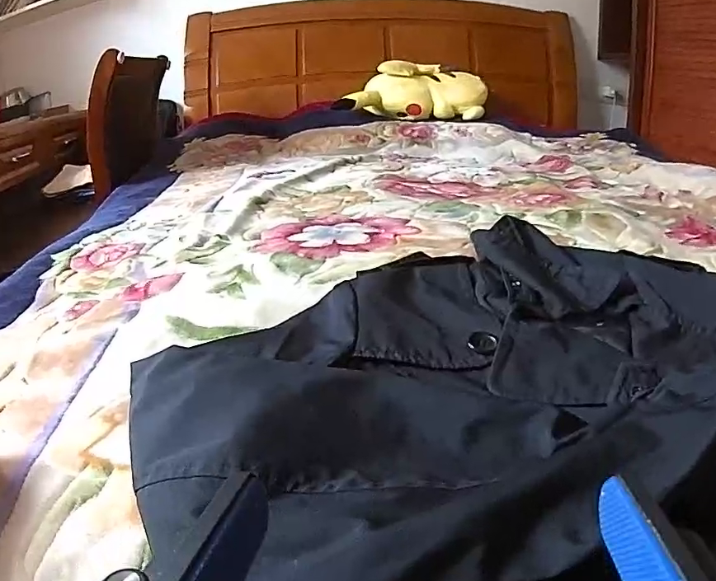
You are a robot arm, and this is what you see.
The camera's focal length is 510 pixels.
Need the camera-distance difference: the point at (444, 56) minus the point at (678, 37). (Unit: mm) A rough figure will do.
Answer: Approximately 470 millimeters.
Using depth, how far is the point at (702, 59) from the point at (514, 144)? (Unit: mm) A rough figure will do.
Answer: Approximately 657 millimeters.
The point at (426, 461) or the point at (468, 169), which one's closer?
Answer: The point at (426, 461).
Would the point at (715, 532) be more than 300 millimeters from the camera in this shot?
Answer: No.
